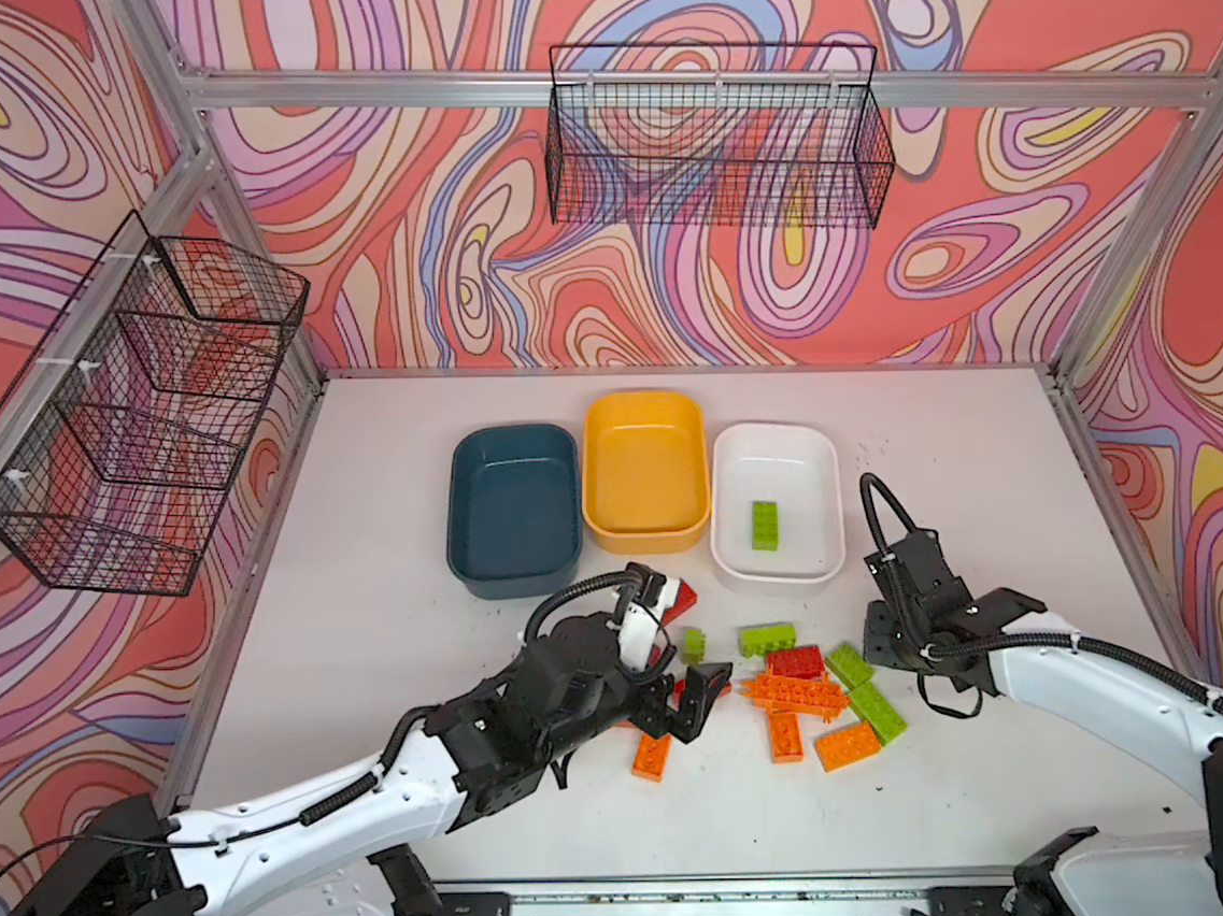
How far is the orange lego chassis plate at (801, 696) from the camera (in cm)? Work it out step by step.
True span ≈ 11.4 cm
Edges: (750, 696), (852, 696)
Span in pixels = 852 - 750 = 102 px
Focal length ≈ 790 px
Depth = focal length * true span / span in pixels = 790 * 11.4 / 102 = 88.3 cm
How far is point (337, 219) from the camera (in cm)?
108.2
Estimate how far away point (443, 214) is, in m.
1.082
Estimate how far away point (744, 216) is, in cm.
110.5
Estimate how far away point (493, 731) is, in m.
0.600
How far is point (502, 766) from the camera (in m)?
0.576
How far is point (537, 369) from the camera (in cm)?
128.4
